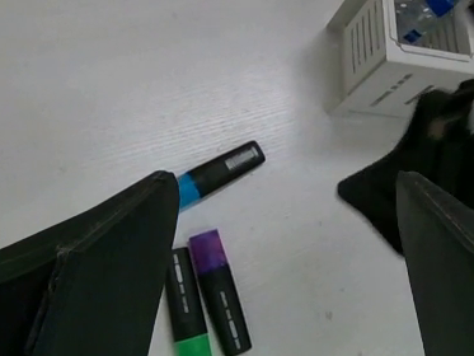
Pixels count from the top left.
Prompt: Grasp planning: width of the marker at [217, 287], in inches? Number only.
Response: 1.1

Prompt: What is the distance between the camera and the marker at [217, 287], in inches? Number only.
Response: 16.3

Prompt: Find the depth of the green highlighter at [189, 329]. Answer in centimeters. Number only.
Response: 39.6

